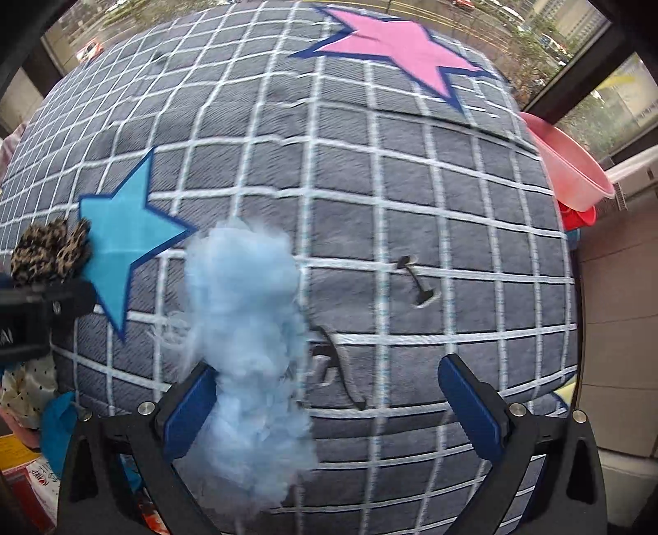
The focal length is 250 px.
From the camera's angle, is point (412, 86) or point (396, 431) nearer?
point (396, 431)

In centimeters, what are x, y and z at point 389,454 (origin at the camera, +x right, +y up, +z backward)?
(3.6, -10.7, -12.8)

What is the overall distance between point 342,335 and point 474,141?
0.638ft

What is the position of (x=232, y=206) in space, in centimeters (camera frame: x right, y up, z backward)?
(-5.8, 4.4, -13.6)

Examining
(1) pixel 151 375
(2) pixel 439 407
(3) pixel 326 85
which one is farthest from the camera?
(3) pixel 326 85

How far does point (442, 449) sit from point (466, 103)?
30.3cm

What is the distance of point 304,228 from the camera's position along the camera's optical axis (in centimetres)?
14.1

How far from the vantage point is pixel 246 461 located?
0.285 feet

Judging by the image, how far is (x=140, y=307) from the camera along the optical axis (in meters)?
0.118

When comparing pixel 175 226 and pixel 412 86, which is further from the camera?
pixel 412 86

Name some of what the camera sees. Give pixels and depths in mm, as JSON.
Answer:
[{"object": "checked cloth", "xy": [432, 230], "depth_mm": 154}]

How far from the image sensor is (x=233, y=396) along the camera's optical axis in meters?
0.089

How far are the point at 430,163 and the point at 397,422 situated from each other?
0.580 ft

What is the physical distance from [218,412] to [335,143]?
0.167 metres

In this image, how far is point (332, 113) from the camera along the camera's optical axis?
155 millimetres

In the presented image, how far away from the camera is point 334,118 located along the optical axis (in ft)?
0.508

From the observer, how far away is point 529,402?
0.478 feet

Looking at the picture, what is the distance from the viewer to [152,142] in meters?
0.133
